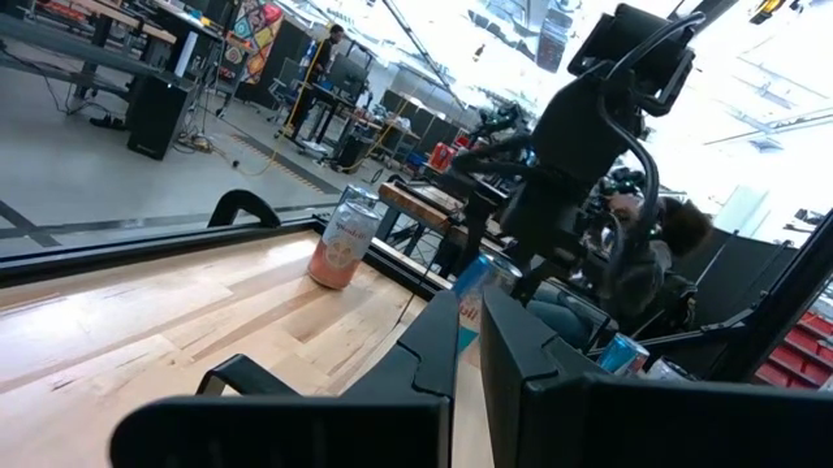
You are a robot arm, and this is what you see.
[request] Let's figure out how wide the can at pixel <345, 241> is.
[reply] approximately 6.2 cm
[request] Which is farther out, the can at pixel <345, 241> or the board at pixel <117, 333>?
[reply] the can
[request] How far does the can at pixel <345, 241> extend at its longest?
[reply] approximately 12.9 cm
